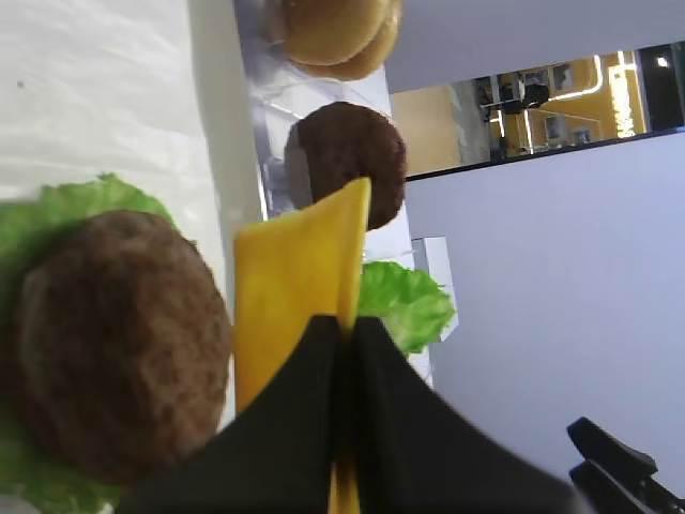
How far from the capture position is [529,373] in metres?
2.06

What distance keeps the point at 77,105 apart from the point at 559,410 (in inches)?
84.05

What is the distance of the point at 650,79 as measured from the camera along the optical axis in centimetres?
499.3

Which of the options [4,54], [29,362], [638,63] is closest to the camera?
[29,362]

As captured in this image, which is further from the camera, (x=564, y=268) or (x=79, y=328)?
(x=564, y=268)

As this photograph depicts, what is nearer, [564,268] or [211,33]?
[211,33]

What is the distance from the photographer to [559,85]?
18.009 ft

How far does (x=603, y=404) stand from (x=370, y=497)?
2.18 m

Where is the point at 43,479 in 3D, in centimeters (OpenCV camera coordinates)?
(-8.6, 7.0, 15.1)

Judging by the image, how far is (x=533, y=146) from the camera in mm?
5686

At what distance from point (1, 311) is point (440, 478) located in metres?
0.14

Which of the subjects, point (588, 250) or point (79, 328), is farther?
point (588, 250)

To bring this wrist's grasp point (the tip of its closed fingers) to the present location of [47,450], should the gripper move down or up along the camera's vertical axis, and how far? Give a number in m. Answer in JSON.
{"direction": "down", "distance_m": 0.034}

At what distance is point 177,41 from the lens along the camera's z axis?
28.6 cm

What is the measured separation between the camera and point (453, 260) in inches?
87.14

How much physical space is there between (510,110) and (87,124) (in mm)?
6219

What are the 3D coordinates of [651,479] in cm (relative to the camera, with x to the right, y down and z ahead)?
(26.7, 21.5, 45.9)

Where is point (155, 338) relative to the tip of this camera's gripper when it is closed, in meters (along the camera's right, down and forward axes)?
(-0.065, 0.008, 0.058)

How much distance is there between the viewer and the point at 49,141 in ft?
0.66

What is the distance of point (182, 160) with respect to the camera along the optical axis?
27.1 cm

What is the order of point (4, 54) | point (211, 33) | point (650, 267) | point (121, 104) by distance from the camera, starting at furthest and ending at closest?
point (650, 267), point (211, 33), point (121, 104), point (4, 54)

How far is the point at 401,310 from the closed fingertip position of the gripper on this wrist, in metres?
0.24

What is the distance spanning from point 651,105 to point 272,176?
18.358ft

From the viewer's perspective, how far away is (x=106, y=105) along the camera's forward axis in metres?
0.23

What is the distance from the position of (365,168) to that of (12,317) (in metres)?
0.23

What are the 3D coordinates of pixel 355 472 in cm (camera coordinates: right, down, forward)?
(0.2, 4.8, 10.4)

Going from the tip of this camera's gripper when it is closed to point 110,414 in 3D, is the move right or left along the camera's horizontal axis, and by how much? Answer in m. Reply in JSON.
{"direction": "left", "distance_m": 0.068}
